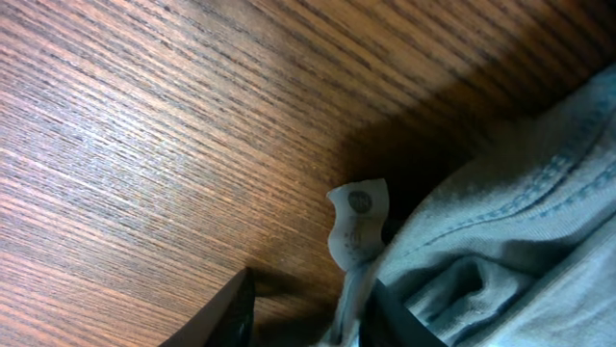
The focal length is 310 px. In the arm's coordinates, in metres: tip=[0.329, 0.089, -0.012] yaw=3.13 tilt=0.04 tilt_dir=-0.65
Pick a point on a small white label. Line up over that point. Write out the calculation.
Small white label: at (355, 217)
Going straight down, the gripper lands at: (305, 280)
Offset right in the image ≈ 0.013 m
Offset up in the image ≈ 0.025 m
Image right, in the arm's axes = (cos(yaw), sin(yaw)) = (cos(3.13), sin(3.13)) = (-1.000, 0.012)
Image up, in the arm's axes = (-sin(yaw), cos(yaw)) = (-0.012, -1.000)
Move = offset right · image right + offset up · image up = 0.013 · (-1.000, 0.012) + 0.025 · (-0.012, -1.000) = (-0.013, -0.025) m
New position = tip + move = (0.329, 0.089) + (-0.013, -0.025) = (0.316, 0.064) m
Distance to move = √((-0.013)² + (-0.025)²) = 0.028 m
Lined up before moving (within 0.02 m)? 0.028 ≥ 0.02, so no
